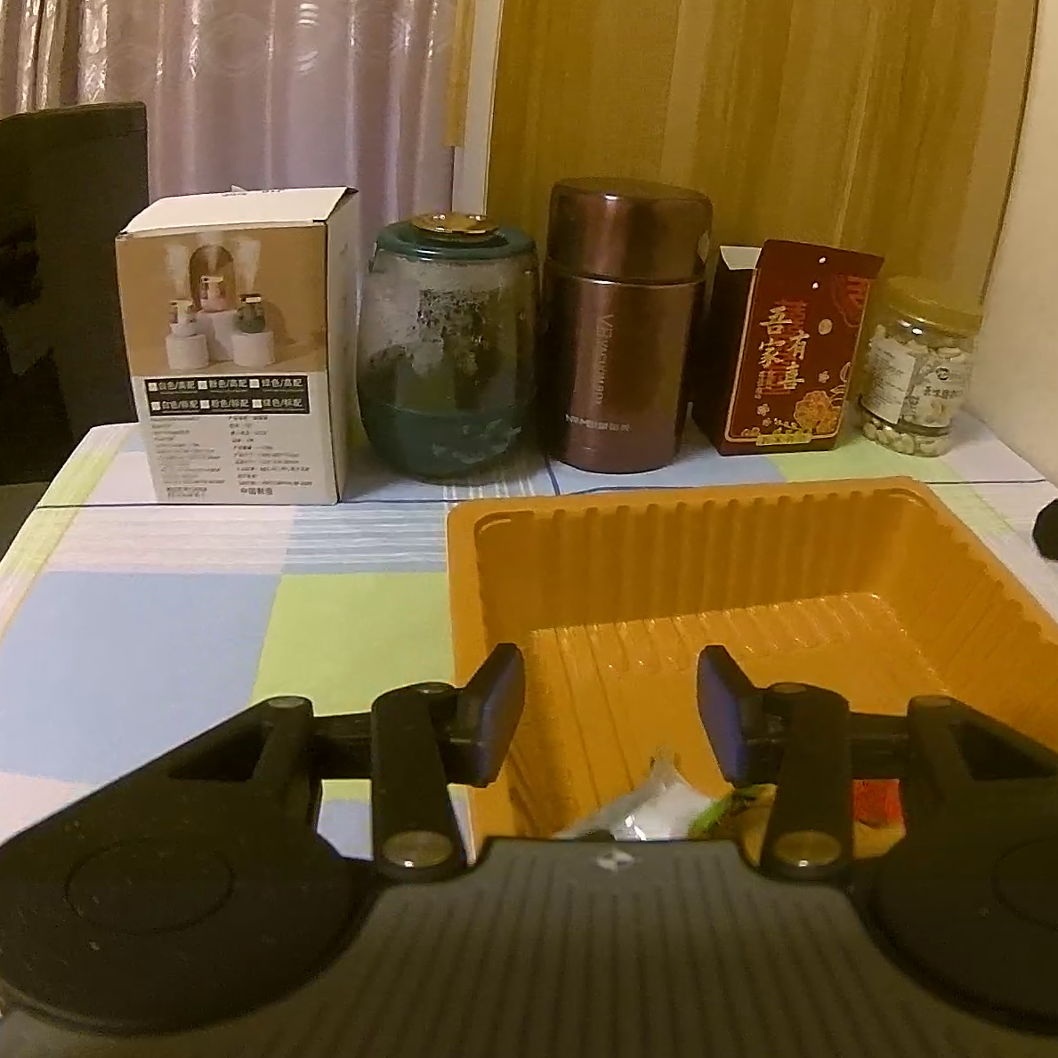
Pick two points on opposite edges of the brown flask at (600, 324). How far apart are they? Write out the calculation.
Actual size ≈ 9.7 cm
Opposite edges: (545, 319), (689, 333)
Size in pixels = sqrt((689 - 545)^2 + (333 - 319)^2) = 145 px
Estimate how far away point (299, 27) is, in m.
0.906
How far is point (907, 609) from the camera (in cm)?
35.2
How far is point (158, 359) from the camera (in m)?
0.317
